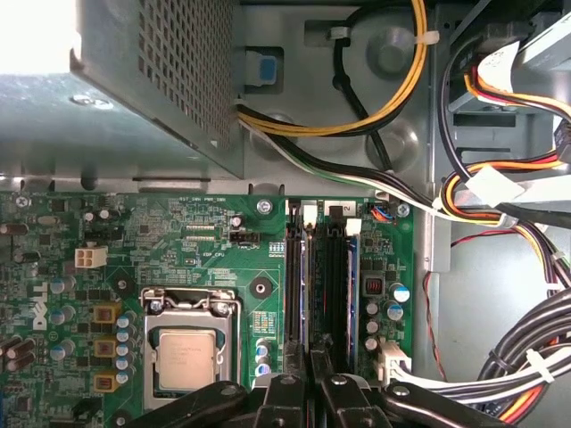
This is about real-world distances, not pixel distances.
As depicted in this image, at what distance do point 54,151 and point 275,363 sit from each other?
0.141 metres

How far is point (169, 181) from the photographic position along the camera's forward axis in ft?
0.633

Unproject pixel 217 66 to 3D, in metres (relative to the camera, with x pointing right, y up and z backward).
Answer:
(-0.025, 0.057, -0.132)

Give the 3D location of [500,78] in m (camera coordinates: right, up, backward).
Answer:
(0.079, 0.051, -0.128)

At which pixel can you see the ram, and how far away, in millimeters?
[352,285], 162 millimeters

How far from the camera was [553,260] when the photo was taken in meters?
0.149

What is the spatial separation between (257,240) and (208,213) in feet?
0.099

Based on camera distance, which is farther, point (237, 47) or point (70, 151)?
point (237, 47)

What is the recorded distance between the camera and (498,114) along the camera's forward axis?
18.7 centimetres

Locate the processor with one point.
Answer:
[186, 358]

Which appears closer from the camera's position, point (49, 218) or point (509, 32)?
point (509, 32)

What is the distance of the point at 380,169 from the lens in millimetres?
195

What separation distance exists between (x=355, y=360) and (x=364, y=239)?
0.060 metres

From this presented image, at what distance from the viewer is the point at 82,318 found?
191 mm

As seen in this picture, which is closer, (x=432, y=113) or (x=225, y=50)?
(x=225, y=50)

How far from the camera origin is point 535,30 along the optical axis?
0.120 metres

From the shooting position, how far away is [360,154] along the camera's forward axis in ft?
0.641

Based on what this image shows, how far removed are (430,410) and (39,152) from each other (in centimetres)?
14.0

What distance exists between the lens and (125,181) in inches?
7.71

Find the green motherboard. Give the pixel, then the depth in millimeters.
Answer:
(206, 242), 189 millimeters
